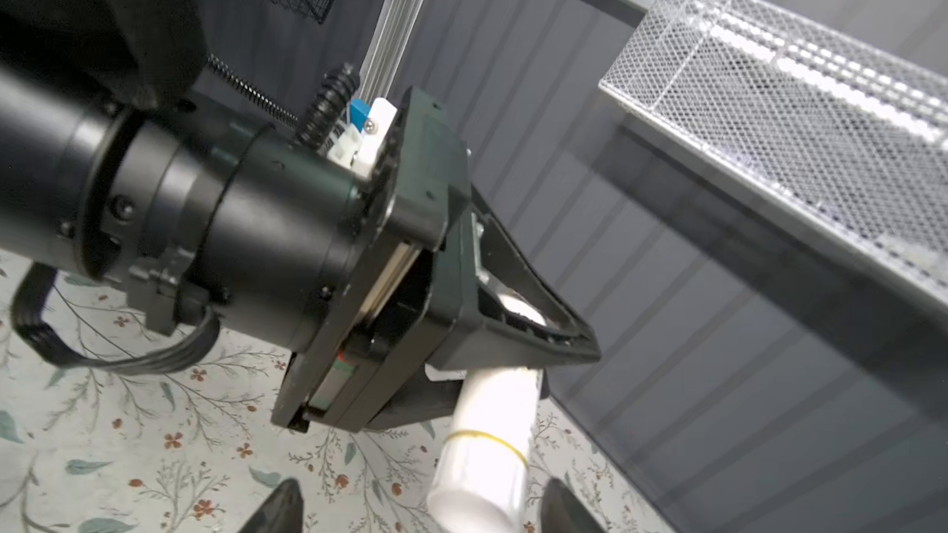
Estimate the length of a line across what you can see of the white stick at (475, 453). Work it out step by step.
Real span ~ 2.3 cm
Endpoints: (443, 449), (527, 460)
Span in the image = sqrt((527 - 443)**2 + (460 - 449)**2) = 85 px
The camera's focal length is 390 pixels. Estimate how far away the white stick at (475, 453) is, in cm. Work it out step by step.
Distance from the camera = focal length * real span / span in the image = 390 * 2.3 / 85 = 10.6 cm
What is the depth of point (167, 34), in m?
0.076
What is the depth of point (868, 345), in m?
0.390
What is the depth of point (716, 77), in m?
0.349
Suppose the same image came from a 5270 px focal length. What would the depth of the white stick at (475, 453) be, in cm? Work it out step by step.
Distance from the camera = focal length * real span / span in the image = 5270 * 2.3 / 85 = 142.6 cm
